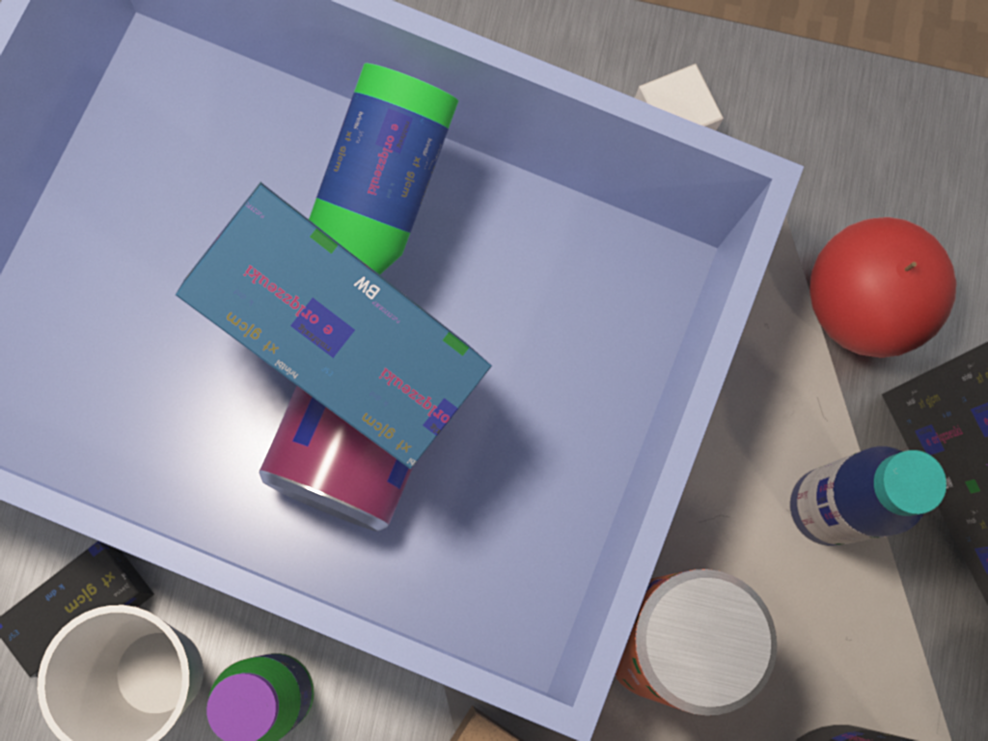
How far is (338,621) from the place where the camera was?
559 millimetres

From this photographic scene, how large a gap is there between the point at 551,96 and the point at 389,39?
0.090m

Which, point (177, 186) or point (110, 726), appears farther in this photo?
point (177, 186)

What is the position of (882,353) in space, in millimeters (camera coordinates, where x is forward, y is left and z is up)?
(684, -216, 9)

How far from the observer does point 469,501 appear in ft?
2.267

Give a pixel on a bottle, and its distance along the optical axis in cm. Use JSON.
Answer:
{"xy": [382, 164], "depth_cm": 59.8}

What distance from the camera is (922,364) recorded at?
2.381 feet

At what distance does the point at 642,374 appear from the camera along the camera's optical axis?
0.711m

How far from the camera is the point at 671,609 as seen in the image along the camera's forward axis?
1.861 ft

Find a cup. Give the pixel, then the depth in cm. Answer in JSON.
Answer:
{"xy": [118, 676], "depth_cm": 66.0}

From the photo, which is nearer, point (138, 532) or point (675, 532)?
point (138, 532)

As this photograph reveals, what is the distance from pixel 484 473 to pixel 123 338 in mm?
219

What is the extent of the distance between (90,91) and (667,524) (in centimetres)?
42.0

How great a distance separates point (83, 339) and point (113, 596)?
0.153 m

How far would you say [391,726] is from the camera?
0.667 metres

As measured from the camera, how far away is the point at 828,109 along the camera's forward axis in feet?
2.477

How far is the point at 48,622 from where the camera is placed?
62.8cm

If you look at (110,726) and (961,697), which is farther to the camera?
(961,697)

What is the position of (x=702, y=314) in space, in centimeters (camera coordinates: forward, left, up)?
(67.1, -11.4, 3.1)
